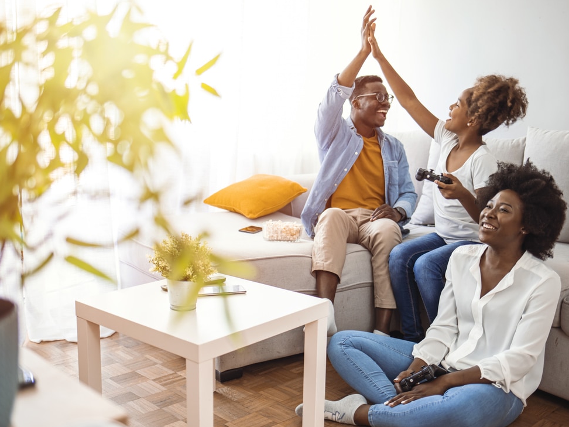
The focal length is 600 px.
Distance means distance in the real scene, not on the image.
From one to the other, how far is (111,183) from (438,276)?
1.55m

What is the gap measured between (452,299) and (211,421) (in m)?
0.91

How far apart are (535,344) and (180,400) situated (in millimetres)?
1116

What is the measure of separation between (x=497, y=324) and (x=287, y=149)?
85.4 inches

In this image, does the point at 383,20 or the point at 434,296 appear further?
the point at 383,20

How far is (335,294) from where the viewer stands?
236 cm

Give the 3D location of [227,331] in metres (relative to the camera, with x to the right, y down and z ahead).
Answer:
(-0.14, 0.30, 1.50)

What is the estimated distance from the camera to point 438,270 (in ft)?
7.40

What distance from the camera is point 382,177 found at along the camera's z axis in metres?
2.83

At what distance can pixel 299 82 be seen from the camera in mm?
3788

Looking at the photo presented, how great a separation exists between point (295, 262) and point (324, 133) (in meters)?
0.72

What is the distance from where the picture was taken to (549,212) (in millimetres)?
1897

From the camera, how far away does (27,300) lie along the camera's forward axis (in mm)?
2553

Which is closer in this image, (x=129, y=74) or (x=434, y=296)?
(x=129, y=74)

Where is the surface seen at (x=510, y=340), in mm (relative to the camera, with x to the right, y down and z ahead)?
(659, 370, 1775)

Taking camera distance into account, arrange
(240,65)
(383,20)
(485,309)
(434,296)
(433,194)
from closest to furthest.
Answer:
(485,309) → (434,296) → (433,194) → (240,65) → (383,20)

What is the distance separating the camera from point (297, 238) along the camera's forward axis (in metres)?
2.50

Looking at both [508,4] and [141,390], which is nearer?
[141,390]

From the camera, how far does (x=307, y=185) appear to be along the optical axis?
316cm

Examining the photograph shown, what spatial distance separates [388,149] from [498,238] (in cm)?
105

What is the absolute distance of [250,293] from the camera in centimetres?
187

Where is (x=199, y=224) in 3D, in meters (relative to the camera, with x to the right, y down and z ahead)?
(-0.38, 0.05, 2.63)

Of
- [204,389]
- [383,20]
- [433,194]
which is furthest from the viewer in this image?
[383,20]
